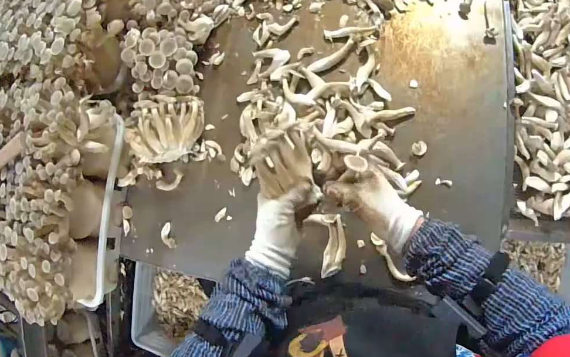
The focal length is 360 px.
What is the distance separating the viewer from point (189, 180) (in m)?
0.763

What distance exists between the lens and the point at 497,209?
59.7 cm

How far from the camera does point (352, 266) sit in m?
0.674

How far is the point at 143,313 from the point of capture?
4.891 feet

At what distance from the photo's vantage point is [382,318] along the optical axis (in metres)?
0.386

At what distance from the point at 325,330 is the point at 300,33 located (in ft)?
1.971

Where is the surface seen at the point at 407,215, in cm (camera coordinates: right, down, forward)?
(14.9, 4.5, 41.9)

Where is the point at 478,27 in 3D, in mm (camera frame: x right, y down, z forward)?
(414, -335, 653)

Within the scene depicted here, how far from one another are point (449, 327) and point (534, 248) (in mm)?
1087

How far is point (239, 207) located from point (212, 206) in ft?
0.205

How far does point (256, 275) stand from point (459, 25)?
2.121ft

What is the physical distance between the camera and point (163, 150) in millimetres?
690

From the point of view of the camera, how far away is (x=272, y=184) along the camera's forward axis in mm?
481

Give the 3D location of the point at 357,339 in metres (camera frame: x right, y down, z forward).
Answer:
(0.075, 0.178, 0.361)

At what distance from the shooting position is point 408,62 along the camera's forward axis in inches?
26.81

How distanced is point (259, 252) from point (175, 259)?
1.177ft

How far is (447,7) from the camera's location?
2.194ft

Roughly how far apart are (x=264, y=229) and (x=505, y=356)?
0.347 m
